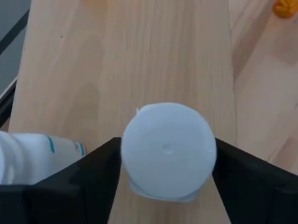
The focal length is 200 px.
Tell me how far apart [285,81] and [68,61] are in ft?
1.052

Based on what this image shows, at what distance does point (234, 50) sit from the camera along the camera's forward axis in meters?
0.336

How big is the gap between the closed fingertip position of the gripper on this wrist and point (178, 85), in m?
0.080

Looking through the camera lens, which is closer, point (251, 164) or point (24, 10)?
point (251, 164)

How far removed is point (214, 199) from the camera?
153 mm

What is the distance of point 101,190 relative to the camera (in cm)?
7.2

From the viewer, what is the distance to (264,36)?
338 millimetres

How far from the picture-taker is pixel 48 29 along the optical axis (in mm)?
196

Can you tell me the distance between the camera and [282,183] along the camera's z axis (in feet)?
0.199

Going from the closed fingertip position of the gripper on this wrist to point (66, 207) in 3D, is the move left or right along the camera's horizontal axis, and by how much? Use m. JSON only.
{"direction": "left", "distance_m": 0.030}

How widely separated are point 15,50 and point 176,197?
1.625 metres

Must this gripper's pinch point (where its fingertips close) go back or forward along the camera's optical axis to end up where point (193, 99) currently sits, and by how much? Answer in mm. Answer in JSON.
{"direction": "forward", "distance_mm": 62}

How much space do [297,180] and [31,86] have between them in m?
0.201

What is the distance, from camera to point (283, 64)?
325 mm

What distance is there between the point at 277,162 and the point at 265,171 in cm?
27.5

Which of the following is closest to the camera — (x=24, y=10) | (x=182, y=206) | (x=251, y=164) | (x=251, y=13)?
(x=251, y=164)

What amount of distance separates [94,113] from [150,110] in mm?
102

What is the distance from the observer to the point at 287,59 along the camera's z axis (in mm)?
326

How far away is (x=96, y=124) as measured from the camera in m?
0.172

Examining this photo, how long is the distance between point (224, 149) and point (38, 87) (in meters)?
0.168

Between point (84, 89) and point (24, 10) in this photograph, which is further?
point (24, 10)

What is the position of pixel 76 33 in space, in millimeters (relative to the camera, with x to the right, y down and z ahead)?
(-70, -75, 193)

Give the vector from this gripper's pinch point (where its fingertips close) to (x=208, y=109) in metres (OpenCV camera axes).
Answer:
(0.040, -0.022, 0.059)

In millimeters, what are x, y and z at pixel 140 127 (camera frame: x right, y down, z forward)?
(-4, 7, 83)

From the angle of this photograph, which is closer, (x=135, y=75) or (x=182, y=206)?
(x=182, y=206)

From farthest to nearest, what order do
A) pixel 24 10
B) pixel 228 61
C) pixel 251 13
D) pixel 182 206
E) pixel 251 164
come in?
pixel 24 10, pixel 251 13, pixel 228 61, pixel 182 206, pixel 251 164

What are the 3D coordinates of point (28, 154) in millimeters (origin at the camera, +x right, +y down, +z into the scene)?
(-61, 22, 101)
